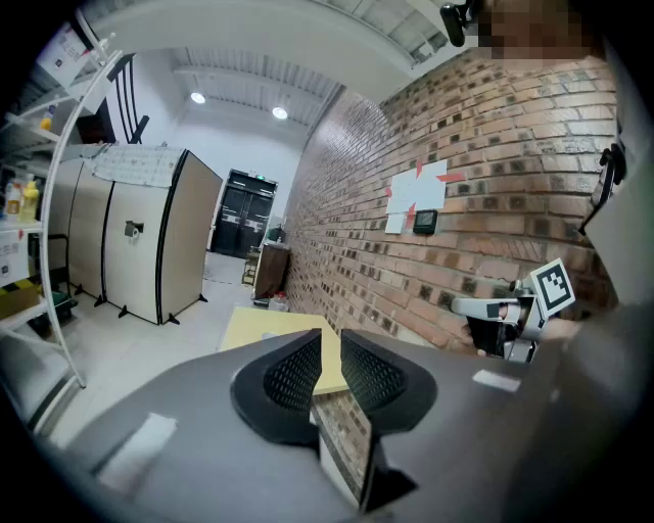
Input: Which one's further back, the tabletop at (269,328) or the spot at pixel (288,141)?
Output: spot at pixel (288,141)
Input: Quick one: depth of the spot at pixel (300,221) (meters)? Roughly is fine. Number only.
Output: 2.52
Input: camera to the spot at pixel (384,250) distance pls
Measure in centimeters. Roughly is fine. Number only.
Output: 69
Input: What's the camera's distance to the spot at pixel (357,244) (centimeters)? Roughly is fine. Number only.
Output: 92
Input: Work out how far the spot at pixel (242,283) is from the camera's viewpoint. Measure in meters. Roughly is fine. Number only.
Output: 3.15
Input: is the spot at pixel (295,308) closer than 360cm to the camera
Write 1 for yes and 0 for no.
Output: 1
